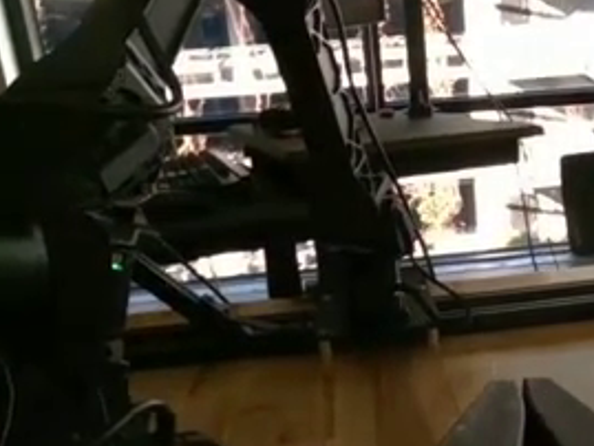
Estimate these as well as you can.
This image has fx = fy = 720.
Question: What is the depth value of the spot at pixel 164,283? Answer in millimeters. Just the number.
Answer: 715

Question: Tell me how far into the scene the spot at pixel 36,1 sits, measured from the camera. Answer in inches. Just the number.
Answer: 138.9

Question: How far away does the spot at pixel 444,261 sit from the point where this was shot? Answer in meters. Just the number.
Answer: 3.528

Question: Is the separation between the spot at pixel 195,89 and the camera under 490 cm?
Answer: yes

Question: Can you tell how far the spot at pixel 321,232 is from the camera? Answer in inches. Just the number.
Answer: 28.0

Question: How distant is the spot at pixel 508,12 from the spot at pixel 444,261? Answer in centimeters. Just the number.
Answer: 124.5

